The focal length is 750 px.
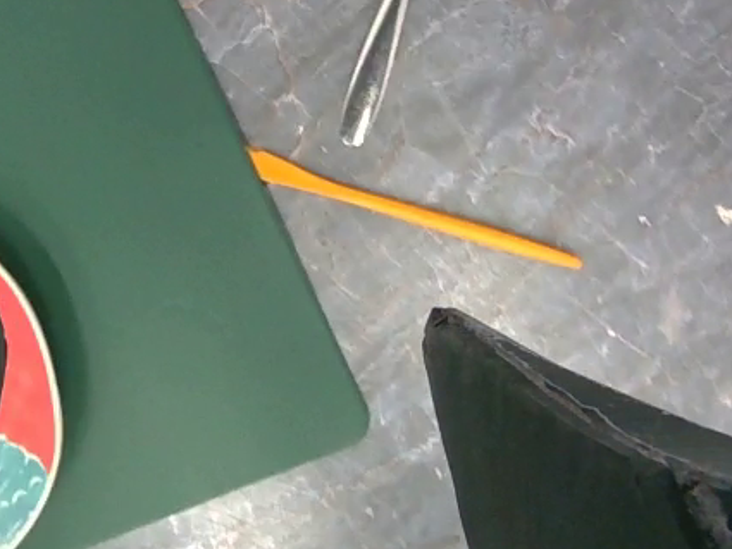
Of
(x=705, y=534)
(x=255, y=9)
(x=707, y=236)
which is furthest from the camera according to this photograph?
(x=707, y=236)

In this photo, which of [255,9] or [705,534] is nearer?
[705,534]

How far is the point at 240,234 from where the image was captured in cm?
35.6

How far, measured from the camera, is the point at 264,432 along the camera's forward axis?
1.226ft

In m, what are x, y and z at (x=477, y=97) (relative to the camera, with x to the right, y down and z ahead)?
(0.049, -0.081, 0.351)

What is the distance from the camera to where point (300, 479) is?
380 mm

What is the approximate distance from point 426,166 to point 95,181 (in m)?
0.159

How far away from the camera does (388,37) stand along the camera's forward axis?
344mm

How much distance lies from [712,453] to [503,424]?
3.4 cm

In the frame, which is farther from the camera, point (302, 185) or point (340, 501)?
point (340, 501)

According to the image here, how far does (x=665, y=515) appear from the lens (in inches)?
3.05

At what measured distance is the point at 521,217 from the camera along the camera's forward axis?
36.1cm

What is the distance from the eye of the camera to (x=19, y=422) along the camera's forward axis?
1.150 feet

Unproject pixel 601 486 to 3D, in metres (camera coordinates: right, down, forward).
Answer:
(0.025, 0.023, 0.089)

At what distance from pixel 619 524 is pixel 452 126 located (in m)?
0.284

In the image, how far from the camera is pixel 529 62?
1.147 feet

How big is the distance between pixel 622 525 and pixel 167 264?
30.1 centimetres

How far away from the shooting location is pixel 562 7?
0.346m

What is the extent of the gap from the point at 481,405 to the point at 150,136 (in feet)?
0.876

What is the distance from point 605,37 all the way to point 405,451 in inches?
8.36

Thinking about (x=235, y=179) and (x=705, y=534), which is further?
(x=235, y=179)

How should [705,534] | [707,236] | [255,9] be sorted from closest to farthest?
[705,534], [255,9], [707,236]

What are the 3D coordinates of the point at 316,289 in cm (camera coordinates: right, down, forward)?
(-2.5, 0.7, 36.4)
